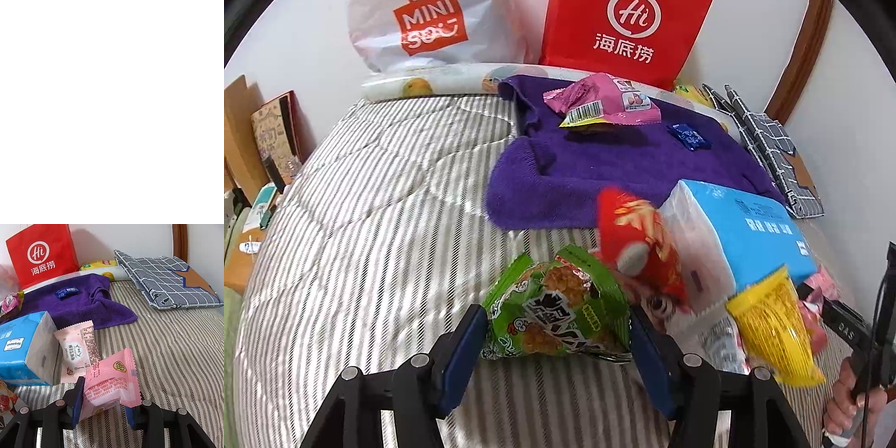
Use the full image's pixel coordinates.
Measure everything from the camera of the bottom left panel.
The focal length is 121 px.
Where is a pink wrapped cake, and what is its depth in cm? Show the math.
Location: (110, 382)
Edges: (83, 389), (137, 375)
Span in the image = √((137 - 83)² + (389 - 375)²) = 56 px
Physical span ≈ 4.2 cm
Distance = focal length · physical span / span in the image = 121 · 4.2 / 56 = 9.1 cm
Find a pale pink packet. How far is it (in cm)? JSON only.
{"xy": [77, 349], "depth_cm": 14.5}
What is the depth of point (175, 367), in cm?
12.9
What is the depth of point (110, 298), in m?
0.211
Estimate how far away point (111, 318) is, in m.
0.182
